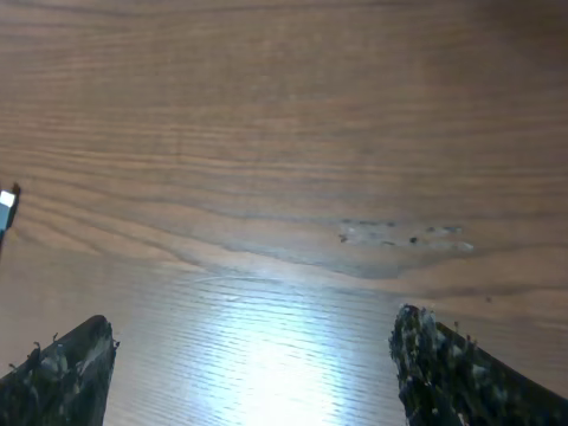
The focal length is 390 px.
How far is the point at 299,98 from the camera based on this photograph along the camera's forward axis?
0.27 metres

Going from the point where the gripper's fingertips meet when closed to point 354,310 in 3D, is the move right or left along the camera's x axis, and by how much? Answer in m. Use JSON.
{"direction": "right", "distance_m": 0.058}

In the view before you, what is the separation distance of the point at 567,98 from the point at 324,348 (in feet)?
0.70

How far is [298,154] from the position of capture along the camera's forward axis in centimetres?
27.3

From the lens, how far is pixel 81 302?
0.33 m

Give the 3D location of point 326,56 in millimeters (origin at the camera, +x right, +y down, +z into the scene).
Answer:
(28, -106, 262)

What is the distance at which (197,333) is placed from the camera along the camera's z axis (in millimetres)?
306

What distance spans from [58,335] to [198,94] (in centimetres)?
26.3

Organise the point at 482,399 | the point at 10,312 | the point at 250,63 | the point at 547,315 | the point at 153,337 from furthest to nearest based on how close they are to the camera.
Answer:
1. the point at 10,312
2. the point at 153,337
3. the point at 250,63
4. the point at 547,315
5. the point at 482,399

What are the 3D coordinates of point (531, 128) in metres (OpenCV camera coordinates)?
(0.143, -0.049, 0.238)

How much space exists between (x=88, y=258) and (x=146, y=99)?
5.91 inches

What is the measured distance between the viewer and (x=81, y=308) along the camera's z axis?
1.098 feet

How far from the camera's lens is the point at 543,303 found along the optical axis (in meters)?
0.24

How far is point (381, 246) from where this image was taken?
26.4 centimetres

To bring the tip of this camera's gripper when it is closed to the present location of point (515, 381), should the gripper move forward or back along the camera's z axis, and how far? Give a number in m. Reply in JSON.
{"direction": "back", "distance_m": 0.028}

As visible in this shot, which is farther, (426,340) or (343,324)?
(343,324)

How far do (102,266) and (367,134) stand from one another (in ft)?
0.81

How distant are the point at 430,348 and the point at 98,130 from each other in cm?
31.4

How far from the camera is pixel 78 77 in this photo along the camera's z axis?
31.3 cm

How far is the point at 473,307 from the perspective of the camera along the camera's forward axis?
25.4cm

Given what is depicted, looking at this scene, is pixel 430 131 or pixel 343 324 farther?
pixel 343 324

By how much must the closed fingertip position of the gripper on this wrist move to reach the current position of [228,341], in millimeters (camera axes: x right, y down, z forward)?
(-33, 67, 205)

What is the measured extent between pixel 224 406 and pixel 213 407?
0.01 meters

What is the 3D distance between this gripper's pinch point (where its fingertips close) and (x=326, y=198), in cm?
18.6

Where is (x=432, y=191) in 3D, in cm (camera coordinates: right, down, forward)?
(9.3, -1.4, 25.4)

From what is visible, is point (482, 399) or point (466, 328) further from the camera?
point (466, 328)

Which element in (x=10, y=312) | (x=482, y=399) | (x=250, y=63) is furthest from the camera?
(x=10, y=312)
